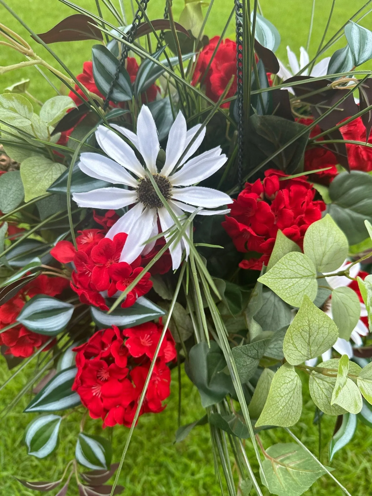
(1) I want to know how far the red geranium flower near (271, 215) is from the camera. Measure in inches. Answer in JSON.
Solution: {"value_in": 16.2}
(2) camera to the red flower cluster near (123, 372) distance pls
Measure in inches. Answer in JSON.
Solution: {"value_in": 16.5}
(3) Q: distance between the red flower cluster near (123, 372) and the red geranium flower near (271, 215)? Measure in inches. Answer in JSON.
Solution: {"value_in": 6.7}
